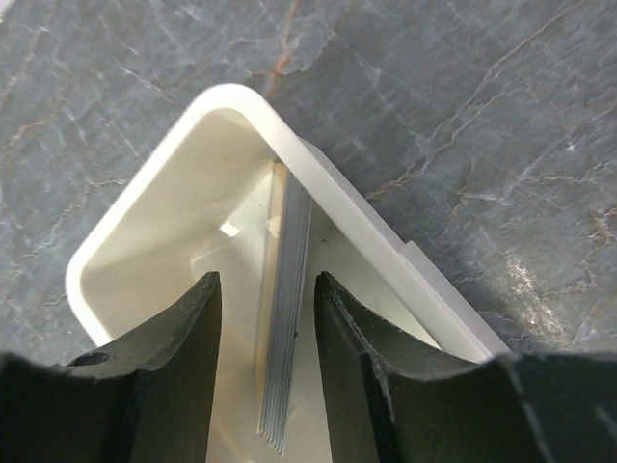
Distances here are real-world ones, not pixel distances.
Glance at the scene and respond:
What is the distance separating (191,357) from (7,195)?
8.67 inches

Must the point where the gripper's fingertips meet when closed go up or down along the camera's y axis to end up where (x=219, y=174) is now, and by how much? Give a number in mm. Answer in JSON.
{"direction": "up", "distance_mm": 38}

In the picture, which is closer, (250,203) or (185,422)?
(185,422)

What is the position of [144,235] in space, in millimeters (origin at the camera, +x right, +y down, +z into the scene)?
(-60, 2, 146)

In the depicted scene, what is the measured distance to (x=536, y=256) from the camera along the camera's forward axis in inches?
5.88

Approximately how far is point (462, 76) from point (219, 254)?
119 mm

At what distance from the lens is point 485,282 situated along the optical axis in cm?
15.5

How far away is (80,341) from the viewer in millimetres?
227

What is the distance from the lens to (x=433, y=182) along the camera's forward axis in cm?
15.8

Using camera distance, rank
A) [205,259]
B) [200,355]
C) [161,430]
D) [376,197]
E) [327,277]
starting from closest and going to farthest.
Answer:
[161,430], [200,355], [327,277], [376,197], [205,259]

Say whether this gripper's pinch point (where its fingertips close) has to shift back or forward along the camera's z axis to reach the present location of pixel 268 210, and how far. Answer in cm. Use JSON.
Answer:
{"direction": "forward", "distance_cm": 2.7}

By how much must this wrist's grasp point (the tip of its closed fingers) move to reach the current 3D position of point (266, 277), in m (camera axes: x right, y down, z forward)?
(-0.003, 0.002, 0.027)

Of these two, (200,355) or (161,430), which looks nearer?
(161,430)

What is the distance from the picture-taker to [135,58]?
19.5 cm

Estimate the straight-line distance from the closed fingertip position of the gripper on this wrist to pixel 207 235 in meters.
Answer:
0.05

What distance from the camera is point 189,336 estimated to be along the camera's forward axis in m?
0.09

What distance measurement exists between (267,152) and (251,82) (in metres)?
0.04

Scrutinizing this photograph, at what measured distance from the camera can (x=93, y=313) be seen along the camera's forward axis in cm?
13.6

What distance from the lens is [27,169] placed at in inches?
8.93

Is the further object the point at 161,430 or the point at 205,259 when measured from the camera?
the point at 205,259

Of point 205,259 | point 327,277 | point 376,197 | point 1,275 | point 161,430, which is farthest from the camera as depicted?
point 1,275

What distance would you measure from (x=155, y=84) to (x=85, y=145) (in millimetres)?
55

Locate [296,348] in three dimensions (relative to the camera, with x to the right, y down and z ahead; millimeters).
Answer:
(-5, 48, 171)

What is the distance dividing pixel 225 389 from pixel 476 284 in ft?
0.33

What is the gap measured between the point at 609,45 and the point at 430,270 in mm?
89

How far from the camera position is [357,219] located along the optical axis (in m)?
0.10

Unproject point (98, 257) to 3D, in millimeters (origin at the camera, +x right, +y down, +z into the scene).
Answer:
(-72, 9, 138)
